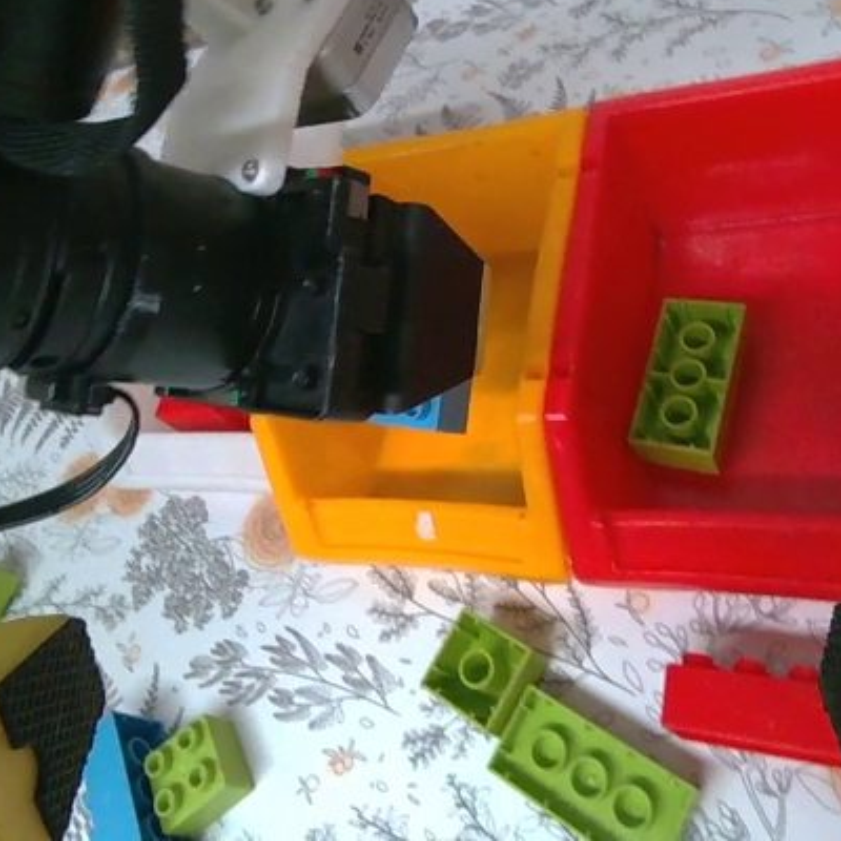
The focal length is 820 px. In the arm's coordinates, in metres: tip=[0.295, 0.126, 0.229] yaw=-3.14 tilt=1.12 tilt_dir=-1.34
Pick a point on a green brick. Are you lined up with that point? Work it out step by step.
Green brick: at (482, 667)
Going straight down, the gripper lands at: (754, 822)
Error right in the image ≈ -0.082 m
Error up in the image ≈ 0.052 m
Image right, in the arm's axes = (cos(yaw), sin(yaw)) = (cos(-3.14), sin(-3.14)) = (-1.000, -0.002)
Image up, in the arm's axes = (-sin(yaw), cos(yaw)) = (0.002, -1.000)
Move = error right * image right + error up * image up = -0.082 * (-1.000, -0.002) + 0.052 * (0.002, -1.000) = (0.082, -0.052) m
Target = tip + move = (0.295, 0.126) + (0.082, -0.052) = (0.377, 0.074) m
Length of the move = sqrt(0.082^2 + (-0.052)^2) = 0.097 m
Lined up (within 0.02 m)? 0.097 >= 0.02, so no
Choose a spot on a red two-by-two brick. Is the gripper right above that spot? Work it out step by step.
Red two-by-two brick: at (745, 709)
Going straight down, the gripper lands at: (754, 822)
Error right in the image ≈ 0.008 m
Error up in the image ≈ 0.026 m
Image right, in the arm's axes = (cos(yaw), sin(yaw)) = (cos(-3.14), sin(-3.14)) = (-1.000, -0.002)
Image up, in the arm's axes = (-sin(yaw), cos(yaw)) = (0.002, -1.000)
Move = error right * image right + error up * image up = 0.008 * (-1.000, -0.002) + 0.026 * (0.002, -1.000) = (-0.008, -0.026) m
Target = tip + move = (0.295, 0.126) + (-0.008, -0.026) = (0.287, 0.100) m
Length of the move = sqrt((-0.008)^2 + (-0.026)^2) = 0.027 m
Lined up (within 0.02 m)? 0.027 >= 0.02, so no
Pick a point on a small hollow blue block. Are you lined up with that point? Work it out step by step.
Small hollow blue block: at (118, 793)
Going straight down, the gripper lands at: (754, 822)
Error right in the image ≈ -0.229 m
Error up in the image ≈ 0.018 m
Image right, in the arm's axes = (cos(yaw), sin(yaw)) = (cos(-3.14), sin(-3.14)) = (-1.000, -0.002)
Image up, in the arm's axes = (-sin(yaw), cos(yaw)) = (0.002, -1.000)
Move = error right * image right + error up * image up = -0.229 * (-1.000, -0.002) + 0.018 * (0.002, -1.000) = (0.229, -0.018) m
Target = tip + move = (0.295, 0.126) + (0.229, -0.018) = (0.524, 0.108) m
Length of the move = sqrt(0.229^2 + (-0.018)^2) = 0.230 m
Lined up (within 0.02 m)? 0.230 >= 0.02, so no
